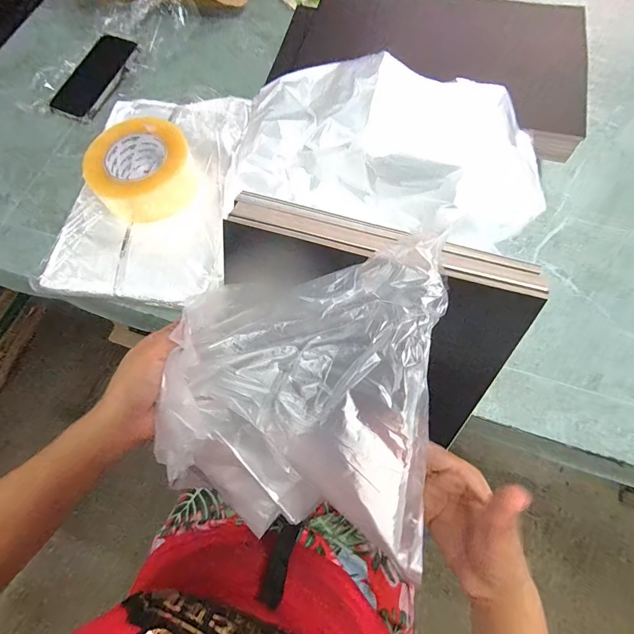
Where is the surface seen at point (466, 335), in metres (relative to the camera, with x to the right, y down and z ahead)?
(0.143, 0.017, 0.361)

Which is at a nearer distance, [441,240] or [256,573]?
[441,240]

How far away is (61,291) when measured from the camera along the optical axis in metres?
0.452

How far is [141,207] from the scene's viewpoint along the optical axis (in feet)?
1.537

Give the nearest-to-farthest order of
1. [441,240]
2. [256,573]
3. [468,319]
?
[441,240]
[468,319]
[256,573]

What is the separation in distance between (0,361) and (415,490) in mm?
1607

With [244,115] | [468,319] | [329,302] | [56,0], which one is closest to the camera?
[329,302]

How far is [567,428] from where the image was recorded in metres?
0.402

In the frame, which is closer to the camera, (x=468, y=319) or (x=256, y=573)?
(x=468, y=319)

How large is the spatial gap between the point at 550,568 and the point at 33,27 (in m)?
1.810

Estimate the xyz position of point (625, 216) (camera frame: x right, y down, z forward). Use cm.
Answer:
(40.3, -13.3, 49.7)

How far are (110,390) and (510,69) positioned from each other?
2.491 feet

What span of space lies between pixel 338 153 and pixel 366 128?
0.044 metres

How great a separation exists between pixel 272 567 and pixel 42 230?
0.553 metres

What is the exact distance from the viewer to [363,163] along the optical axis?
1.379ft

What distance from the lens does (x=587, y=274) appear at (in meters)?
0.465

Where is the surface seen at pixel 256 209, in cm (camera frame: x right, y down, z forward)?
(-5.2, -9.2, 30.9)

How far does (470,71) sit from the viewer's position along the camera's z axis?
0.653 meters

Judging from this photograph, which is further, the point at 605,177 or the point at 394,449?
the point at 605,177

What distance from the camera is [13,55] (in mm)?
652

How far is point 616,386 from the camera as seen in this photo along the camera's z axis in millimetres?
416

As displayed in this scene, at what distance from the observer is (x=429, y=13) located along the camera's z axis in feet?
2.009

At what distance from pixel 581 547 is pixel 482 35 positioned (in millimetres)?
1345
